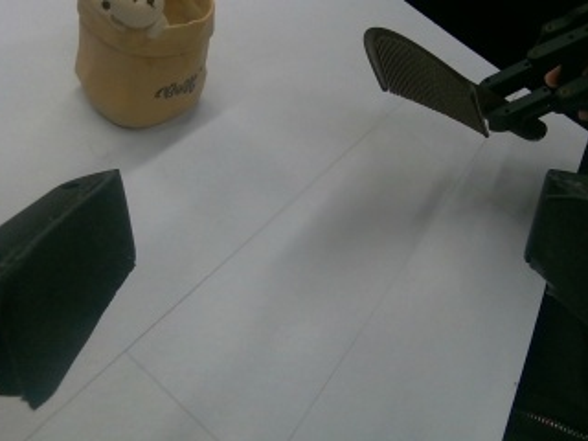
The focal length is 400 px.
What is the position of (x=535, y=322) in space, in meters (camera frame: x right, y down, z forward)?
(0.188, 0.079, 0.303)

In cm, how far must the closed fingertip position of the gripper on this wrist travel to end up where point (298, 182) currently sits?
19.7

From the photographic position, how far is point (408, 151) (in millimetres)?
367

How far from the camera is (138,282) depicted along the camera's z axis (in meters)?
0.23

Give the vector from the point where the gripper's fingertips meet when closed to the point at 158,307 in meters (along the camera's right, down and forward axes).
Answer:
(-0.082, 0.052, 0.113)

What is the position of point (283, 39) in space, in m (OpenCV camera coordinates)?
(-0.010, -0.181, 0.399)

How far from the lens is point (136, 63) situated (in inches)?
9.30

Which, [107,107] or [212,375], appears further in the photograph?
[107,107]

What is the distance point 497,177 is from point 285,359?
0.29 metres

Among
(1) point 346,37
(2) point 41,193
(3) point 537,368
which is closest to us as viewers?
(2) point 41,193

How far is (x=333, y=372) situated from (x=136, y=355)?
10.8 cm

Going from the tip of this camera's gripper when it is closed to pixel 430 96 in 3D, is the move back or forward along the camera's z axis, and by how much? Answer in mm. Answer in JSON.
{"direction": "forward", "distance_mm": 111}

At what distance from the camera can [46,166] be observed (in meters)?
0.24

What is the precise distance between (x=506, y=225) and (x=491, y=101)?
133 mm

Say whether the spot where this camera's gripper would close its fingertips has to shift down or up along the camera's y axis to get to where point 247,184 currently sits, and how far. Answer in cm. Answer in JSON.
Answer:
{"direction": "up", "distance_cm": 2.1}

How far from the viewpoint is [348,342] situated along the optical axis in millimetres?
244

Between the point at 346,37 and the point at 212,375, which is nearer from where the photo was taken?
the point at 212,375

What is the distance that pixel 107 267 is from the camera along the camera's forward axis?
77 mm

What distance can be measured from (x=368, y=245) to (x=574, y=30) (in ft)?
0.68

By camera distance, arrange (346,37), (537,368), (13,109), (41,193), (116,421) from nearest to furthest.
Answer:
(116,421) < (41,193) < (13,109) < (537,368) < (346,37)

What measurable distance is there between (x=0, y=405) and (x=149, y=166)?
0.499 ft

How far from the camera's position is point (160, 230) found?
246 millimetres

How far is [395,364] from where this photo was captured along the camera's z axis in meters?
0.25

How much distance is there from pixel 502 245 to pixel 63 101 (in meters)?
0.36

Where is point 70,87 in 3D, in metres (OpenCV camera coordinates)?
(-0.157, -0.094, 0.283)

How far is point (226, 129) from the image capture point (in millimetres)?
309

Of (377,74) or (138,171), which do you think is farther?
(138,171)
